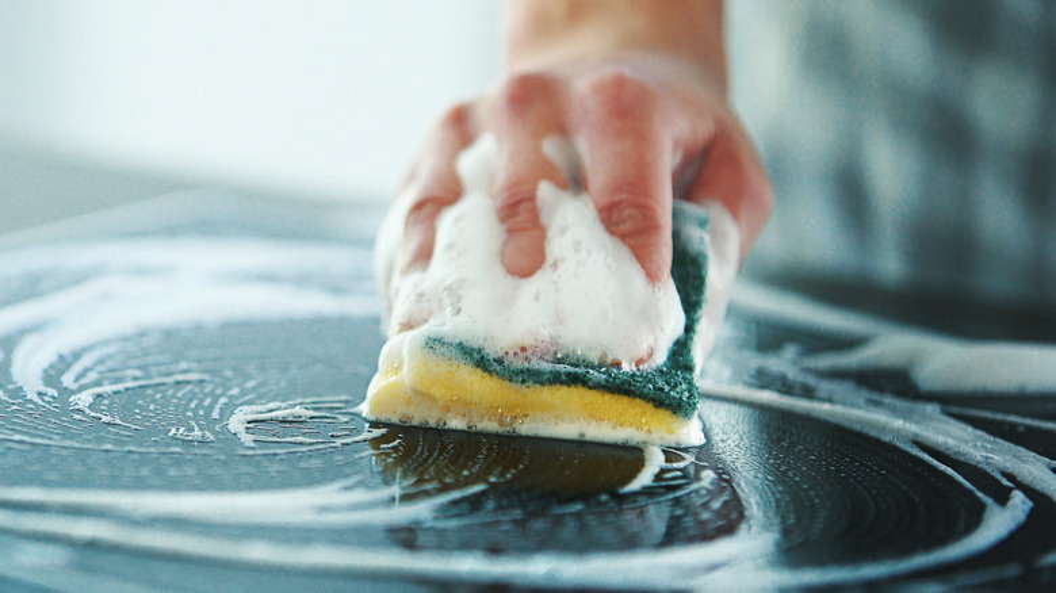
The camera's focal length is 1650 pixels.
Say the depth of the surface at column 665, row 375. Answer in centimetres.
41.6
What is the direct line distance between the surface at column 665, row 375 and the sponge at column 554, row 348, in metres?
0.029
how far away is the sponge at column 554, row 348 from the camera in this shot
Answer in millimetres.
412
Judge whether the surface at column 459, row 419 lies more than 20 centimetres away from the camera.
yes
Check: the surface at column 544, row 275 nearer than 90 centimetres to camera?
yes
